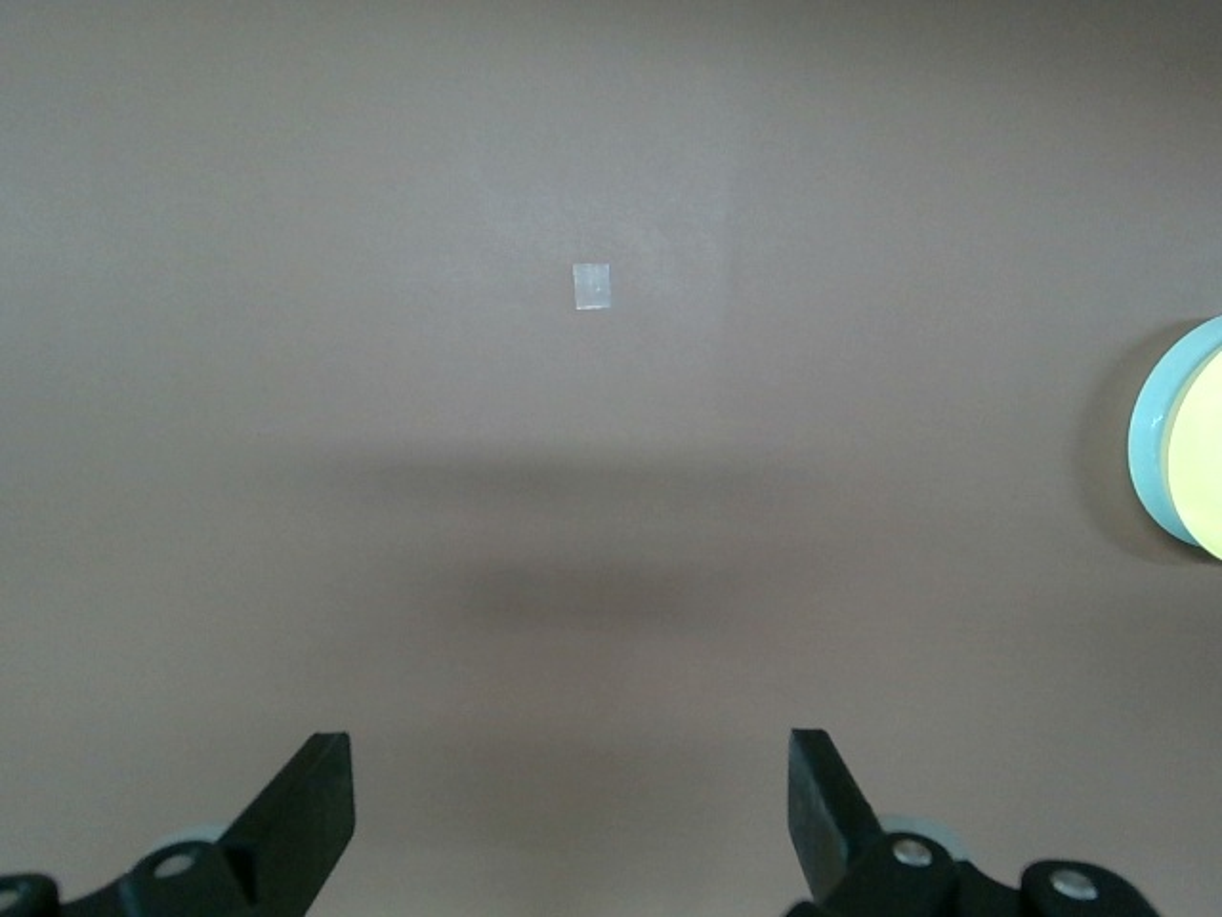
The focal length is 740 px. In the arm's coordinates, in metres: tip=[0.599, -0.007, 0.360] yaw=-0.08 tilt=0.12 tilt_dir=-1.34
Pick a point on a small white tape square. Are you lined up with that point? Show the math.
Small white tape square: pixel (592, 277)
Going straight down, the gripper lands at: (583, 451)
Gap right in the picture ≈ 0.008 m
Gap up in the picture ≈ 0.120 m
Picture right, in the arm's axes = (cos(yaw), sin(yaw)) = (cos(-0.08), sin(-0.08)) = (0.997, -0.080)
Picture up, in the arm's axes = (-sin(yaw), cos(yaw)) = (0.080, 0.997)
Move = gap right * picture right + gap up * picture up = 0.008 * (0.997, -0.080) + 0.120 * (0.080, 0.997) = (0.018, 0.119) m
New position = tip + move = (0.599, -0.007) + (0.018, 0.119) = (0.617, 0.112) m
Distance to move = sqrt(0.018^2 + 0.119^2) = 0.120 m
Lined up (within 0.02 m)? 0.120 >= 0.02, so no
